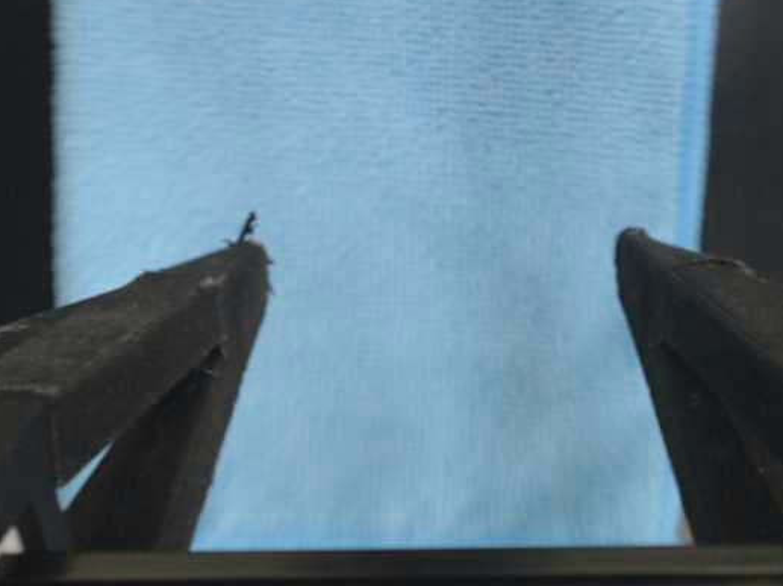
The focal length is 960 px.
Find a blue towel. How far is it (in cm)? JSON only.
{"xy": [435, 87], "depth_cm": 22.1}
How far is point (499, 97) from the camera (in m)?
0.221
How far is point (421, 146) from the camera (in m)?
0.222
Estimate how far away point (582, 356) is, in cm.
22.4
